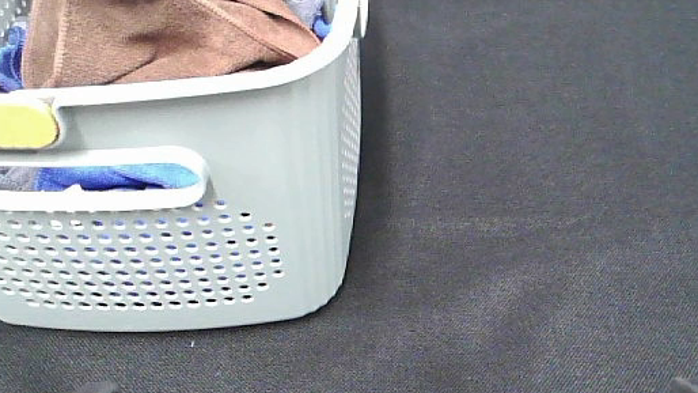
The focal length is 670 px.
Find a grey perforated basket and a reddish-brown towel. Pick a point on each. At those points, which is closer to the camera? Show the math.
Grey perforated basket: at (209, 257), depth ≈ 35.8 cm
Reddish-brown towel: at (155, 18), depth ≈ 44.5 cm
Compare the depths: 35.8 < 44.5
Closer to the camera: grey perforated basket
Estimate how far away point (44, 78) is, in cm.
46.5
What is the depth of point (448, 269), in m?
0.45
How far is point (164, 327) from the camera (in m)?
0.41
